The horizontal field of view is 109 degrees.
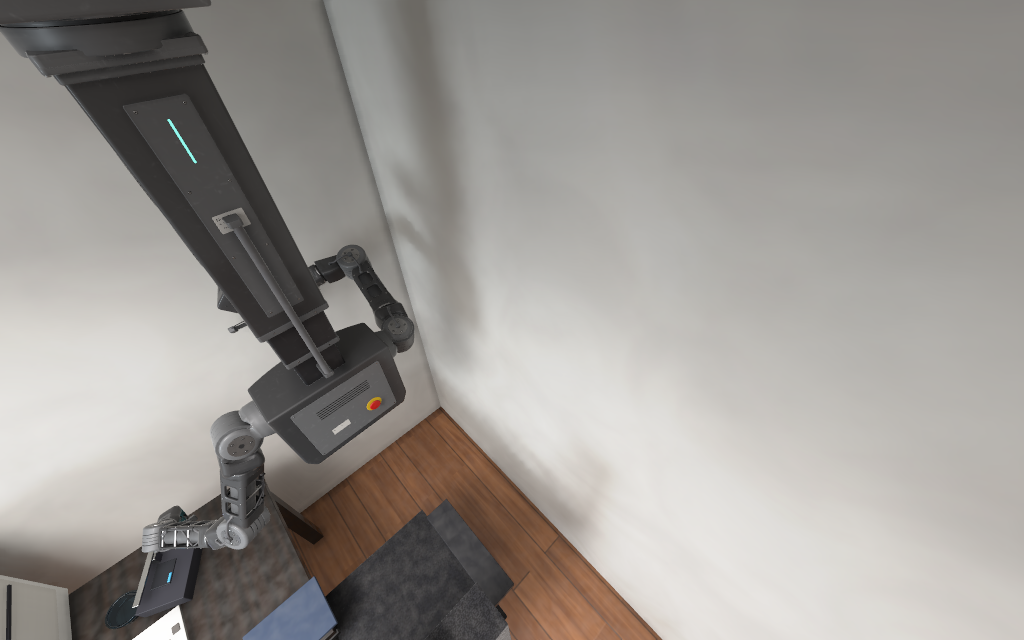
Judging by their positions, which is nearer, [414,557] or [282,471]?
[414,557]

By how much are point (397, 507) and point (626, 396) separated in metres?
1.810

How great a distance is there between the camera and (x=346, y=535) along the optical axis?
209.3cm

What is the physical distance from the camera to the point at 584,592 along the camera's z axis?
1.890m

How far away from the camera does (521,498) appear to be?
2.217 m

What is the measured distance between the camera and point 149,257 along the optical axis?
1099mm

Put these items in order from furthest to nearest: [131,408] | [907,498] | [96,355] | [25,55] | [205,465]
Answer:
[205,465]
[131,408]
[96,355]
[907,498]
[25,55]

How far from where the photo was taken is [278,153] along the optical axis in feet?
3.913

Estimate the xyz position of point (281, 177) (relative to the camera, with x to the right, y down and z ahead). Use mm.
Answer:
(-774, -478, 1233)

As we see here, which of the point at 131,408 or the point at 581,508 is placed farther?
the point at 581,508

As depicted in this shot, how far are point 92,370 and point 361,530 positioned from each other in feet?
4.906

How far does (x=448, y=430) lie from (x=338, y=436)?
1.541 metres

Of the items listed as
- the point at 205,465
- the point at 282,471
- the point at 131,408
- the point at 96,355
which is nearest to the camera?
the point at 96,355

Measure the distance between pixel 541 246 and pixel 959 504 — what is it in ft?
2.725

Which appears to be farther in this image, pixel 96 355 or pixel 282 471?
pixel 282 471

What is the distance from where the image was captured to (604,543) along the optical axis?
1667 millimetres

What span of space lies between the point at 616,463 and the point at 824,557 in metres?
0.540

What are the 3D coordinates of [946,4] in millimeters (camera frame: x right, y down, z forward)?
(395, -287, 334)

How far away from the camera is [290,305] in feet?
2.446

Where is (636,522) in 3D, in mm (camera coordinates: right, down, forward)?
(449, 730, 1324)

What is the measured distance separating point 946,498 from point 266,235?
3.854ft

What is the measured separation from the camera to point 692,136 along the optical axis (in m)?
0.543

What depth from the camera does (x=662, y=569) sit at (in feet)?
4.478
